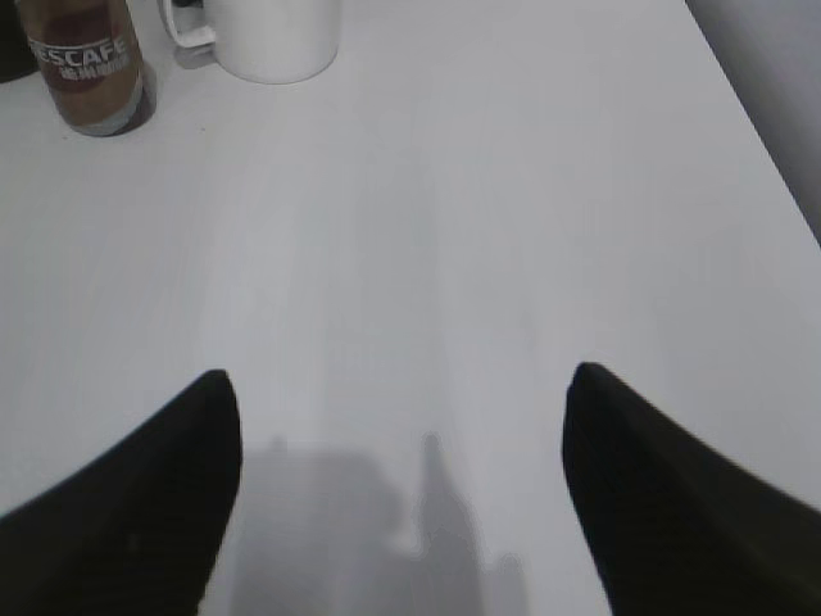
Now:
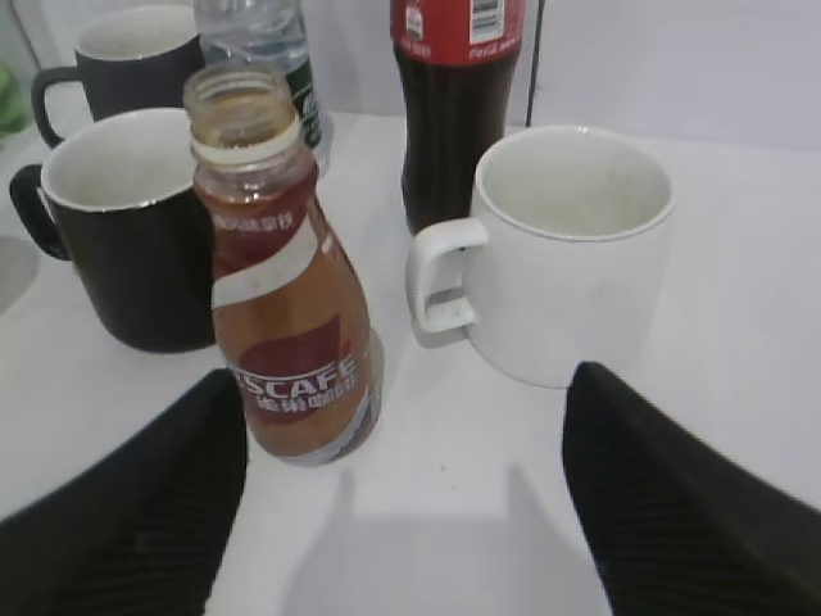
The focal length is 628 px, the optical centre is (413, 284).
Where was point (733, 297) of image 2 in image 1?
[395, 29]
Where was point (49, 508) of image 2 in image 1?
on the gripper
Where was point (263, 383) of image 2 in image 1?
[63, 53]
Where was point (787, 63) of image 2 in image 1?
out of view
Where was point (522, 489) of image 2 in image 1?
[256, 134]
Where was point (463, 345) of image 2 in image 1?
[214, 67]
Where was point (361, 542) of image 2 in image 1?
[151, 168]
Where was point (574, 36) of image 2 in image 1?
out of view
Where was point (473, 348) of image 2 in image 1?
[222, 67]
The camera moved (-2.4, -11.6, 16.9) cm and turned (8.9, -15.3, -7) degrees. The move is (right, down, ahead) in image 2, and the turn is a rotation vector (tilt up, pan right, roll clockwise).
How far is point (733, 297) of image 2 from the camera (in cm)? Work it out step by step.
Same point in image 1: (395, 29)
Lens distortion: small
Corrected for the turn = (395, 29) rotated by (-8.9, 15.3, 7) degrees = (588, 140)
Shift in y = 140 - 297 = -157 px
Pixels from centre = 140 - 284 = -144 px
Depth = (focal length * move down - pixels from centre * move ahead) / shift = (628 * (-11.6) - (-144) * 16.9) / (-157) = (-7284.8 - (-2433.6)) / (-157) = -4851.2 / (-157) = 30.9 cm
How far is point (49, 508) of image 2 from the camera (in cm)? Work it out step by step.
Same point in image 1: it moves with the camera, so can't triangulate
Depth by eye ≈ 7.4 cm
